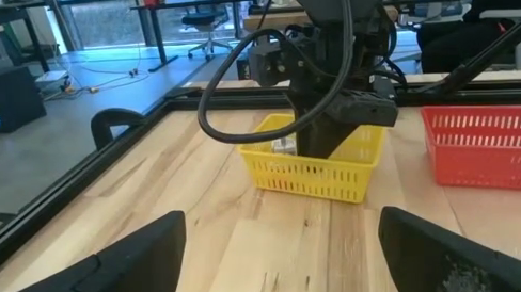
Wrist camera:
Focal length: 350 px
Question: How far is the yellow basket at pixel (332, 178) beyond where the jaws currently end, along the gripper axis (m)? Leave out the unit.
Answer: 0.241

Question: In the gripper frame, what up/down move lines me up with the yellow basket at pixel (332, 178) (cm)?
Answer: down by 8.7

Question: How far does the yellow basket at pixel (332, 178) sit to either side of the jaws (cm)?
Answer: right by 7.1

